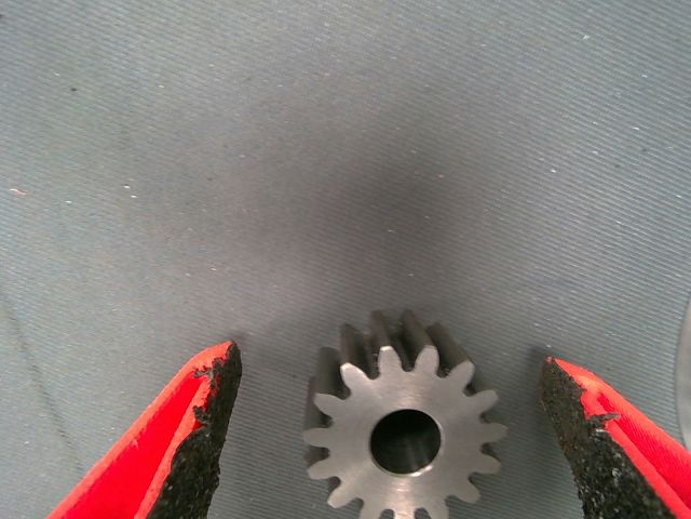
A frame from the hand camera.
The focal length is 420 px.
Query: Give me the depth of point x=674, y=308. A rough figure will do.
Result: 4 inches
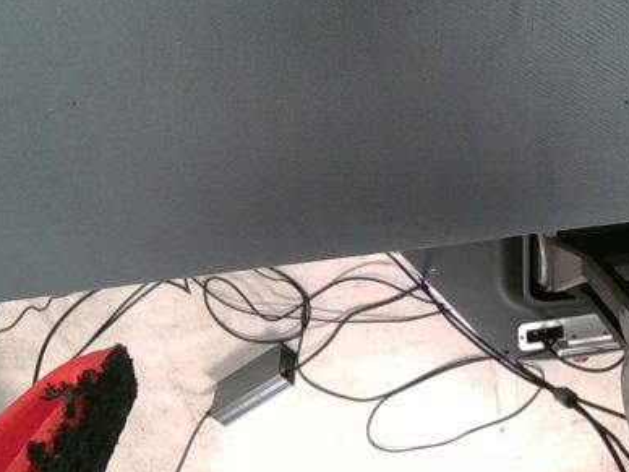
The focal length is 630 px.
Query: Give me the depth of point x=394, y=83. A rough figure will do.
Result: 7 inches
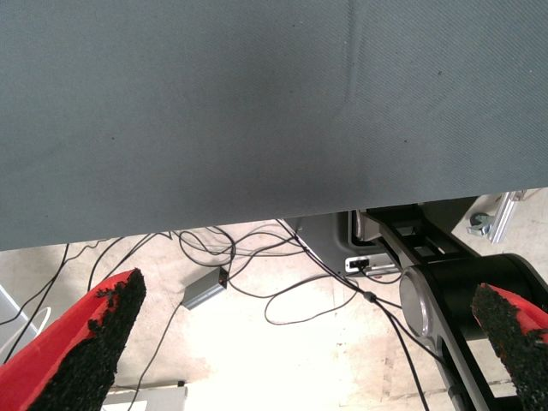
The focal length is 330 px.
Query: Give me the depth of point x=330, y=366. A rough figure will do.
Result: 73 inches
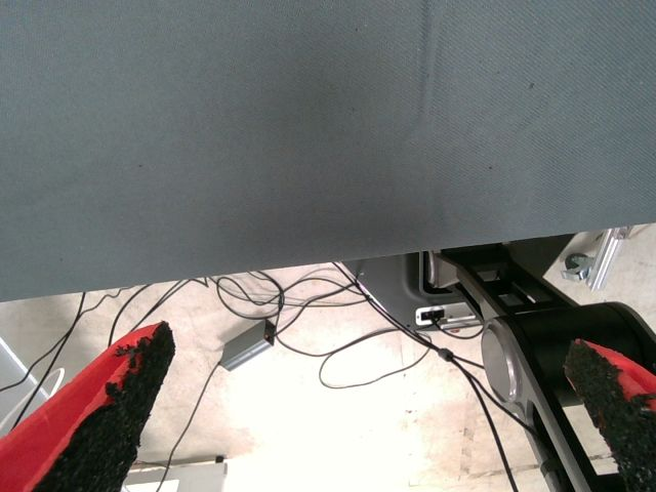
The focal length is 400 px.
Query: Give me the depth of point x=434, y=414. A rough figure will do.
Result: 69 inches
